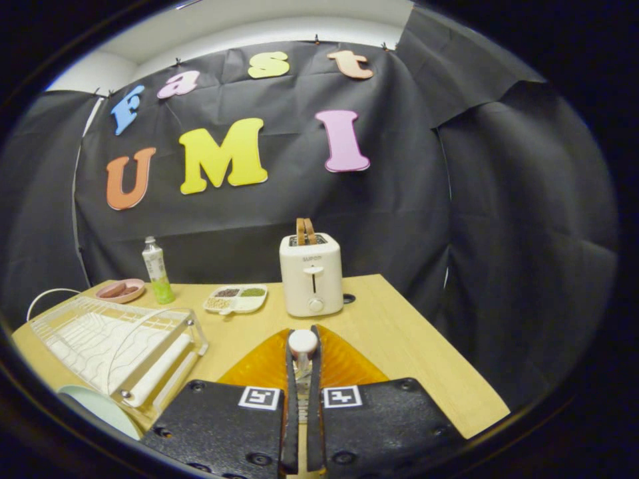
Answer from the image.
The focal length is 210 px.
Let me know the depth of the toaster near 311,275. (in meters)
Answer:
0.389 meters from the camera.
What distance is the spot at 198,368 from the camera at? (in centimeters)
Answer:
About 22.6 centimeters from the camera.
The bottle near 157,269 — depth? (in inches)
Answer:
About 17.8 inches from the camera.
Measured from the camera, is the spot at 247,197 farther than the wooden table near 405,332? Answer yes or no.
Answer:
yes
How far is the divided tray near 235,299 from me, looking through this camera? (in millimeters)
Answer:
Roughly 487 millimeters from the viewpoint.
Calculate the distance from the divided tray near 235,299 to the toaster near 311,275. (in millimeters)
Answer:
Just about 238 millimeters.
